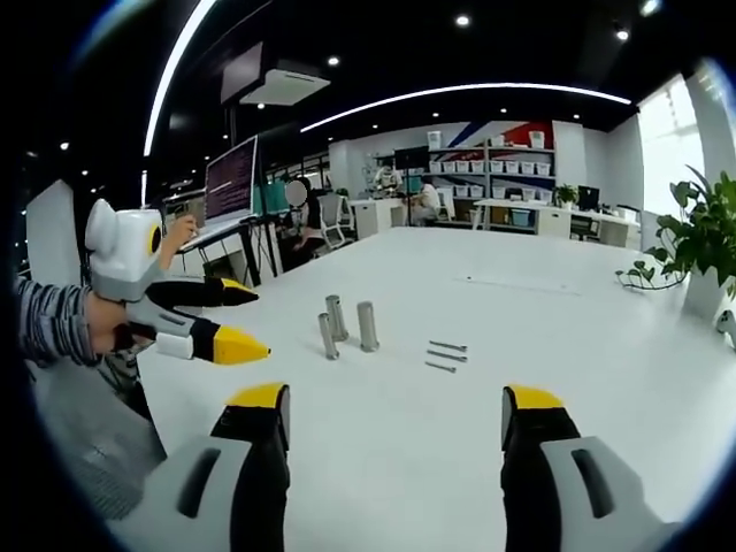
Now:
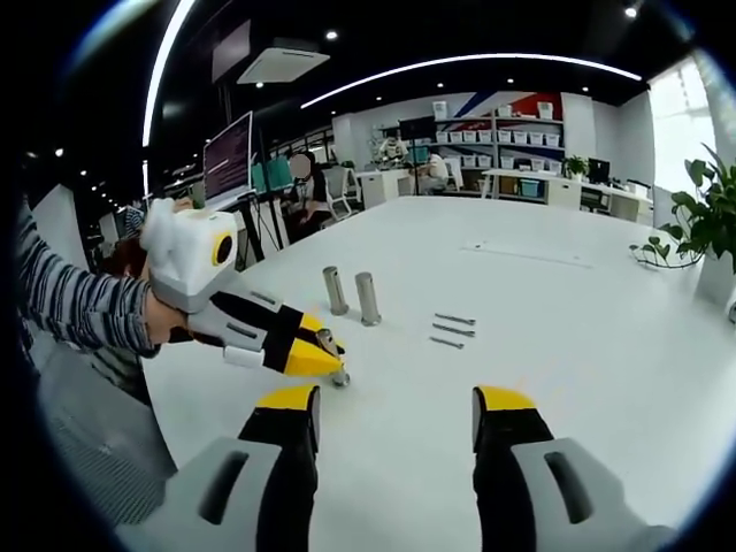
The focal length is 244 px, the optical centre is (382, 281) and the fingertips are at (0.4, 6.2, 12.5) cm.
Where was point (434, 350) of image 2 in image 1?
[429, 375]
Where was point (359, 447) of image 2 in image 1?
[361, 464]
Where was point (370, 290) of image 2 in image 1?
[370, 318]
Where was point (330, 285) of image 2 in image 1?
[332, 313]
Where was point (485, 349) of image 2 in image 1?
[477, 372]
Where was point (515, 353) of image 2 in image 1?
[505, 375]
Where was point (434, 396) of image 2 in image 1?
[430, 415]
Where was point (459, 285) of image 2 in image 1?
[452, 314]
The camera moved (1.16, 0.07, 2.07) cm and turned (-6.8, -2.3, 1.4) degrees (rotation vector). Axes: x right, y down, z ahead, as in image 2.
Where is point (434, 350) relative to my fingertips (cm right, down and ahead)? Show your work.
Same point in image 1: (429, 375)
Lens distortion: small
With the camera's turn undone = (429, 375) rotated by (6.8, 2.3, -1.4) degrees = (439, 342)
Shift in y = 342 - 350 = -8 px, too small to triangulate
Depth ≈ 24.4 cm
Right of the camera ≈ 5.4 cm
Down from the camera ≈ 7.3 cm
Offset = (right, down, depth) - fingertips = (5.4, 7.3, 24.4) - (0.4, 6.2, 12.5) = (5.0, 1.1, 11.9) cm
Between the fingers? no
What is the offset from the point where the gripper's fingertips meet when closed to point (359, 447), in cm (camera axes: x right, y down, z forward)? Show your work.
Same point in image 1: (361, 464)
Lens distortion: too large to triangulate
Depth ≈ 15.6 cm
Right of the camera ≈ -1.8 cm
Down from the camera ≈ 13.0 cm
Offset = (right, down, depth) - fingertips = (-1.8, 13.0, 15.6) - (0.4, 6.2, 12.5) = (-2.2, 6.8, 3.1) cm
Between the fingers? no
